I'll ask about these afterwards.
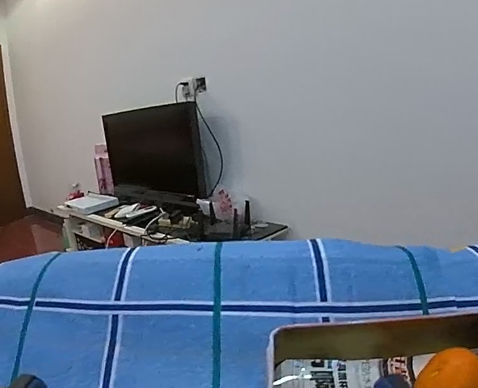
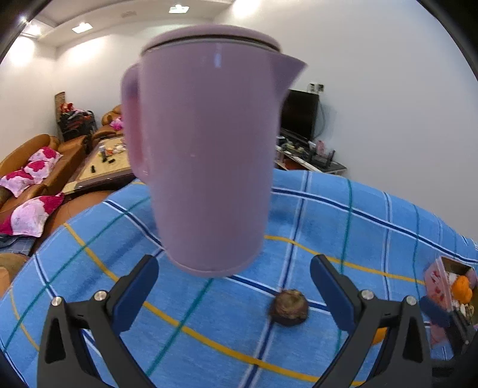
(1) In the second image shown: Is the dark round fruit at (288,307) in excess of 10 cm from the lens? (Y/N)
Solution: Y.
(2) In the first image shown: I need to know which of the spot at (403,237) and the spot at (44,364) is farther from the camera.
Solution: spot at (403,237)
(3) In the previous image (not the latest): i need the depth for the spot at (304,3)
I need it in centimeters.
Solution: 134.3
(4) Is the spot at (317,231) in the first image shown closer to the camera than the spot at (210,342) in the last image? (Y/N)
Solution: N.
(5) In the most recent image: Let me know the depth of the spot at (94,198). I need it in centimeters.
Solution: 93.4
